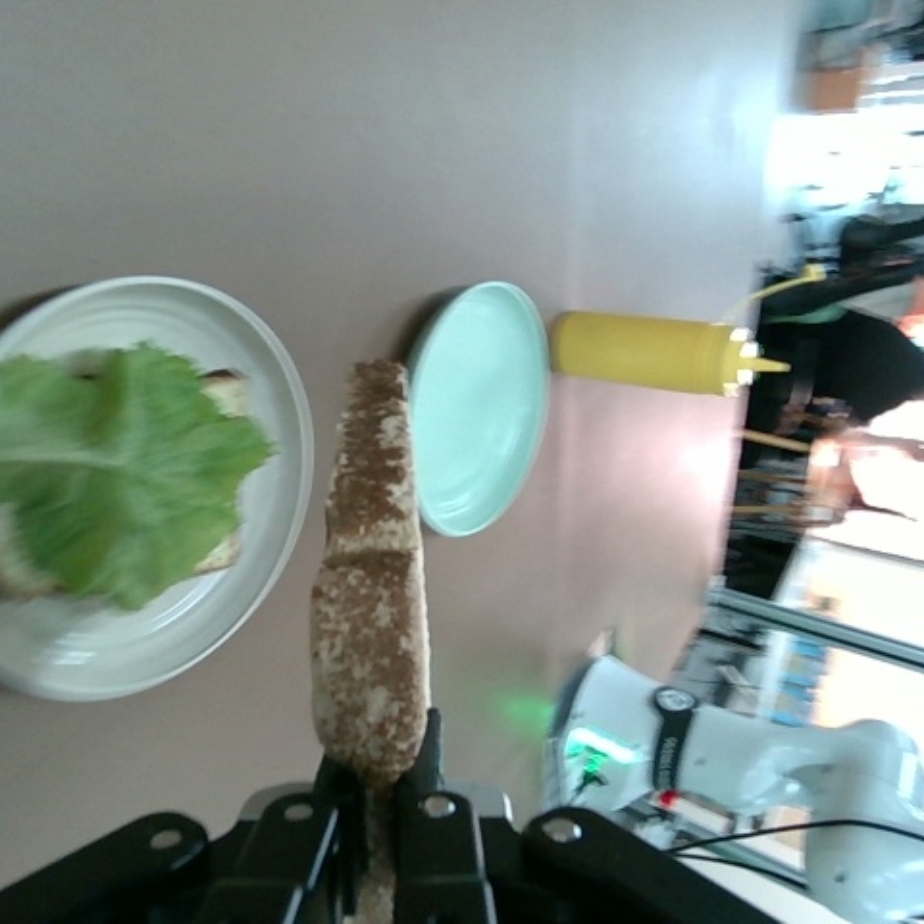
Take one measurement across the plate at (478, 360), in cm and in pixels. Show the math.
Actual size ~ 20.2 cm
Edge pixels: (480, 285), (480, 530)
Size in the image = 530 - 285 = 245 px
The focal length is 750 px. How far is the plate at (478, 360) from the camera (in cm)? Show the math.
Depth = focal length * actual size / size in the image = 750 * 20.2 / 245 = 61.8 cm
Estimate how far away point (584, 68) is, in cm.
68.3
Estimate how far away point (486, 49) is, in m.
0.549
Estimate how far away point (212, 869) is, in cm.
11.1
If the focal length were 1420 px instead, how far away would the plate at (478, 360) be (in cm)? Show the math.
Depth = focal length * actual size / size in the image = 1420 * 20.2 / 245 = 117.1 cm
